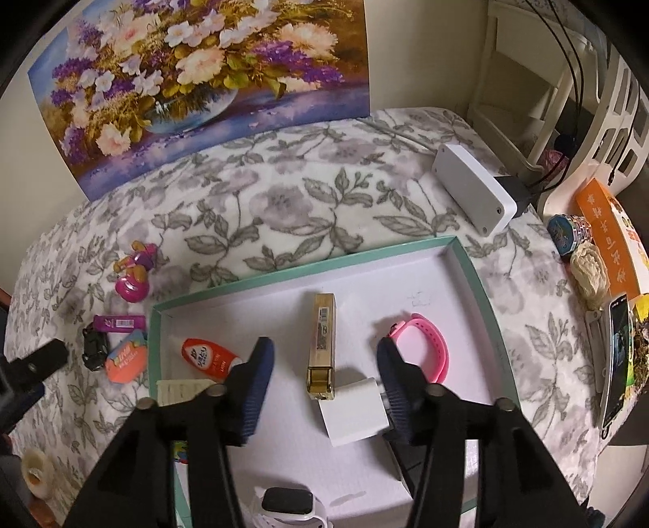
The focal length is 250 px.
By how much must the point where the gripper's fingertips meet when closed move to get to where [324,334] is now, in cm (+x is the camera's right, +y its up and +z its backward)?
(0.0, -0.1, -3.8)

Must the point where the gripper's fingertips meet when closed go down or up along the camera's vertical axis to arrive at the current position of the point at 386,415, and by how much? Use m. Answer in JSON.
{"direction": "down", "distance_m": 0.055}

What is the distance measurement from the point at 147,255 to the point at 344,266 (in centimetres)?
22.2

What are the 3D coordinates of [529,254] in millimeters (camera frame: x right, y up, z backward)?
(240, 28, -216)

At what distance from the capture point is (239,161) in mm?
306

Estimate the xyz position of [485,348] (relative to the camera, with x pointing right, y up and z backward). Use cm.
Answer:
(13.8, -5.9, -17.4)

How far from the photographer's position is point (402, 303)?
20.4cm

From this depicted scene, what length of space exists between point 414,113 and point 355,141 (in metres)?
0.151

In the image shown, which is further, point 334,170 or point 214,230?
point 334,170

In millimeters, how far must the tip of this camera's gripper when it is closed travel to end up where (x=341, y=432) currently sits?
66

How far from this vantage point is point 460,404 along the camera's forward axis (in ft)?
0.209

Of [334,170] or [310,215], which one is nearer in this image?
[310,215]

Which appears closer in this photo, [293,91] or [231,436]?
[231,436]

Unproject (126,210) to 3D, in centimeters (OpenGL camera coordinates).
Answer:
(-31.6, 11.0, -29.8)

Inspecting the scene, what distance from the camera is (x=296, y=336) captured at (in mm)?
199

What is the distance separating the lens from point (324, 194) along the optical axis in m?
0.264

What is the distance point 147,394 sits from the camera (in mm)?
183

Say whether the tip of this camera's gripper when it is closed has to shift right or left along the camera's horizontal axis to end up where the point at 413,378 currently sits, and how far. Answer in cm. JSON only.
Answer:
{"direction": "right", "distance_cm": 3.1}

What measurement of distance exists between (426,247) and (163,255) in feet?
0.930

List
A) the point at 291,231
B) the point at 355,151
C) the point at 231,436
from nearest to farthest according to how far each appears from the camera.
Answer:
the point at 231,436 → the point at 291,231 → the point at 355,151

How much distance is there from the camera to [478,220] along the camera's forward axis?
227 millimetres

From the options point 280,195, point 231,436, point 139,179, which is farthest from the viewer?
point 139,179

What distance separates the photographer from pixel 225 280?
0.228 meters

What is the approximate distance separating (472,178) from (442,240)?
0.298 ft

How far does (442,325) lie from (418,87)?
0.435 m

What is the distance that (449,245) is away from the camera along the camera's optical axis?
20.6 centimetres

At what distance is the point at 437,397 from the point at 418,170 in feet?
0.922
